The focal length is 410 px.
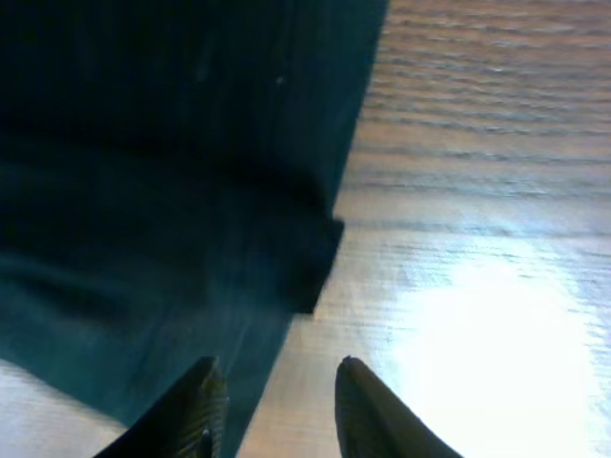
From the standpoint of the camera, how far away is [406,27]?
0.095m

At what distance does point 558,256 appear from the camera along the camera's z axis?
0.112 meters

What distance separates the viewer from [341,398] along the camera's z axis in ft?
0.311

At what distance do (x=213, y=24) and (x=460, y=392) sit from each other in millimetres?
123

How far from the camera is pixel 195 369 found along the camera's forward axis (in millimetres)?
83

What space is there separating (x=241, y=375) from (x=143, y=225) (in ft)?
0.185

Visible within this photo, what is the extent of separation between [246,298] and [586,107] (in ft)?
0.323

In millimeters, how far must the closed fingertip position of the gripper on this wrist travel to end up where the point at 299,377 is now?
36

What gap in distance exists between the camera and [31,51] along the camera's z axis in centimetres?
9.9

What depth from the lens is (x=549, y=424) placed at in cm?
13.0

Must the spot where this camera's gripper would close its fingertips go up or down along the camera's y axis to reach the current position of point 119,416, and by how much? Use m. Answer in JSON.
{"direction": "down", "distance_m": 0.031}

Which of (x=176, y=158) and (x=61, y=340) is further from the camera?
(x=61, y=340)

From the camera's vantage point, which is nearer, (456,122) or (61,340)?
(456,122)

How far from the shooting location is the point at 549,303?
11.7cm

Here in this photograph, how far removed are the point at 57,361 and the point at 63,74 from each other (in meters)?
0.093

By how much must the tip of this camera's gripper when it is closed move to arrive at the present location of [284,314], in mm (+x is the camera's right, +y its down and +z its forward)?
(0, -9, 27)

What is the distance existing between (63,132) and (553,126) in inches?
4.91

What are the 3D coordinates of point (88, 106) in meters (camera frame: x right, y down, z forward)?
(-0.057, -0.032, 0.105)

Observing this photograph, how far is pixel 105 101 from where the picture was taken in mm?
104

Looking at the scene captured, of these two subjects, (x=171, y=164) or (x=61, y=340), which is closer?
(x=171, y=164)

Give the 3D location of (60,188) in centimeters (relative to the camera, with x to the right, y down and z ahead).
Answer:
(-7.0, -1.1, 11.2)

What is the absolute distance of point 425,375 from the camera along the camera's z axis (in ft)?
0.413

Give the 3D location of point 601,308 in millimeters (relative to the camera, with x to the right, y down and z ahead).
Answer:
(80, 22, 117)

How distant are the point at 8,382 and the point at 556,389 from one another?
0.177 metres

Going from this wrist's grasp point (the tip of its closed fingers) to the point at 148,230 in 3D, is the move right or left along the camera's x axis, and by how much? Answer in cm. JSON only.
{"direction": "left", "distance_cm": 3.8}
